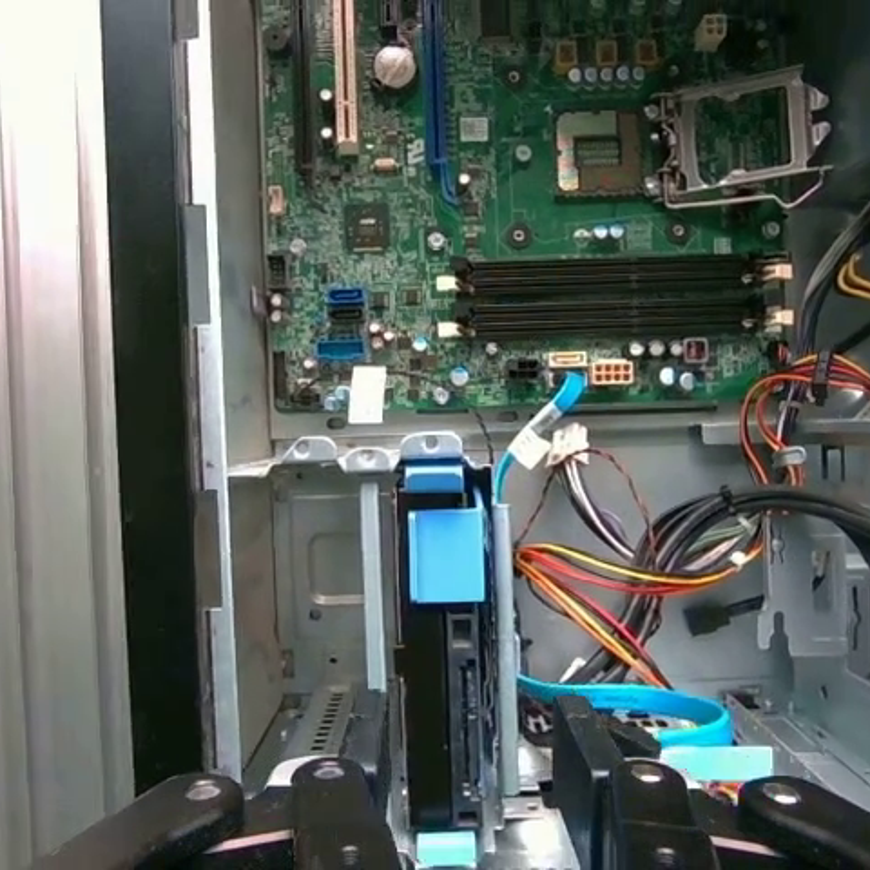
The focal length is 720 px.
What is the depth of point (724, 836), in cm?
10.3
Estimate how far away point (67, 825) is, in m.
0.370
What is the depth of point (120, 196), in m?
0.185
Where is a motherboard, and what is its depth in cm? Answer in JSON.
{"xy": [524, 191], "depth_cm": 33.9}
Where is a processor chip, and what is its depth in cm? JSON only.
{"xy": [600, 154], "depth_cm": 33.7}
